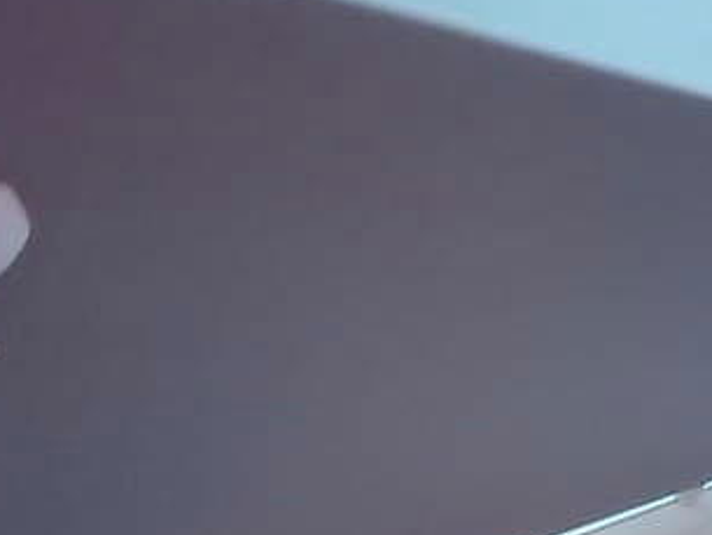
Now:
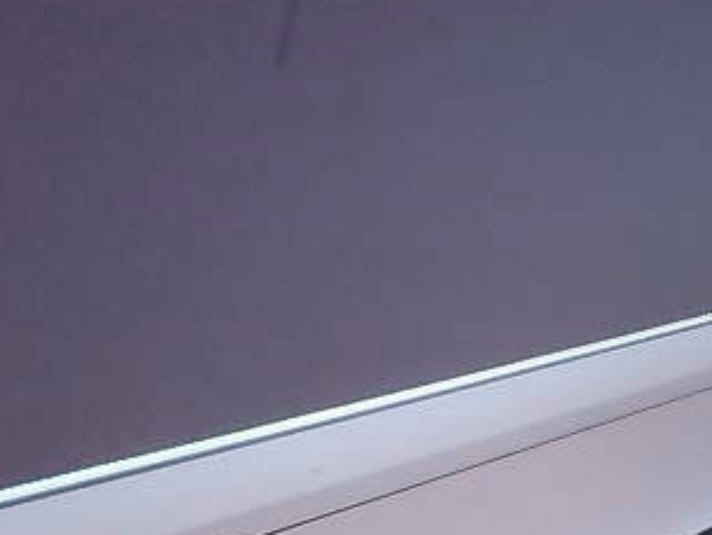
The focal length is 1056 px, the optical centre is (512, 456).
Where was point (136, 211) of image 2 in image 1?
out of view
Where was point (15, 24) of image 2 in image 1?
out of view
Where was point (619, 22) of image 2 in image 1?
[297, 351]
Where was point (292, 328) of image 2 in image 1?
out of view
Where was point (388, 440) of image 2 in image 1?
out of view
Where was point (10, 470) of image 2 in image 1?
out of view
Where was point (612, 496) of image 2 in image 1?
out of view
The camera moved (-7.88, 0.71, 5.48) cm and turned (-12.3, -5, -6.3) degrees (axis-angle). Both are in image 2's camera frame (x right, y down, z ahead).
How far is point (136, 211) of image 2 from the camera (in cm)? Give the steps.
Match in image 1: out of view, so can't triangulate
Depth by eye ≈ 30.0 cm
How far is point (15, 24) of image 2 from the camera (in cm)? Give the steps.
Match in image 1: out of view, so can't triangulate
Depth by eye ≈ 23.7 cm
